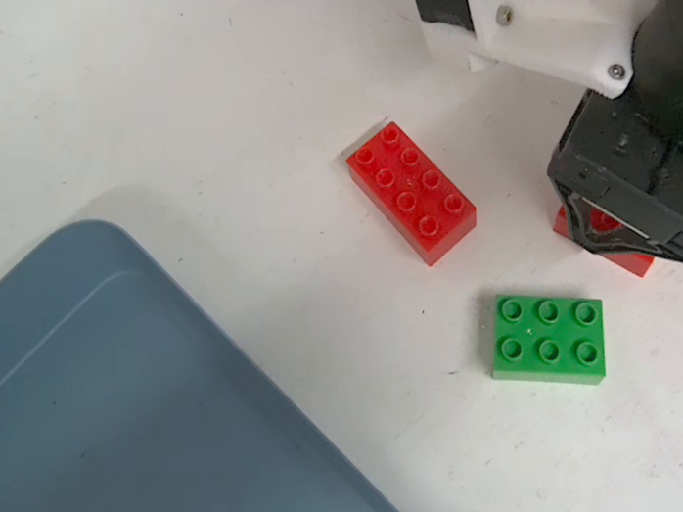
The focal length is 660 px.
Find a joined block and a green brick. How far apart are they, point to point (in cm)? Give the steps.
Joined block: at (412, 192), depth ≈ 32.4 cm
Green brick: at (549, 331), depth ≈ 29.0 cm
Difference in the image plane ≈ 8.3 cm
Depth difference = 32.4 - 29.0 = 3.4 cm
Straight-line distance = √(difference in the image plane² + depth difference²) = √(8.3² + 3.4²) = 9.0 cm
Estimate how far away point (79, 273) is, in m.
0.313
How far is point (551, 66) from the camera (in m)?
0.236
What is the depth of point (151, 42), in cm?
39.7
